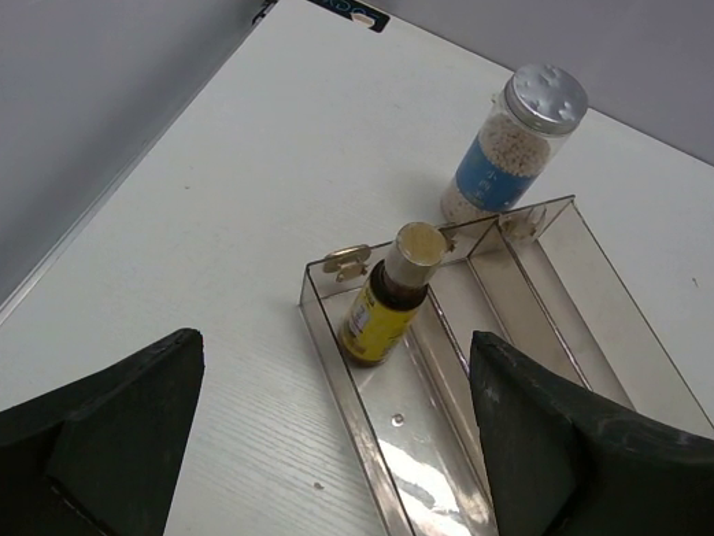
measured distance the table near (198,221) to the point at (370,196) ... 153 mm
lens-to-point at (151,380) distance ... 112 mm
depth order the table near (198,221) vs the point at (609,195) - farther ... the point at (609,195)
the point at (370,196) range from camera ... 491 mm
